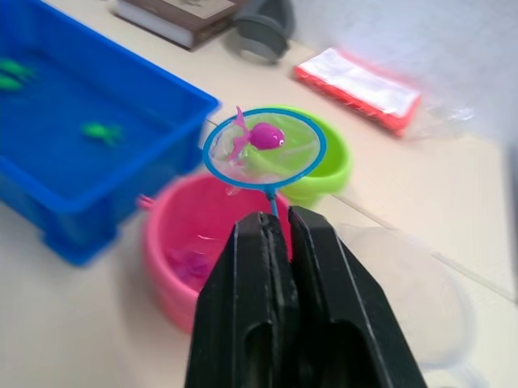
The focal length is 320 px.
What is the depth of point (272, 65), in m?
0.586
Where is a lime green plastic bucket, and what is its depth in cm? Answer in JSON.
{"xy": [329, 177], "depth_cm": 29.4}
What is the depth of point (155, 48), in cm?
51.1
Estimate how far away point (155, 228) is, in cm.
20.2
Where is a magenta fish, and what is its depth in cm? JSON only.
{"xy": [265, 137], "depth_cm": 18.8}
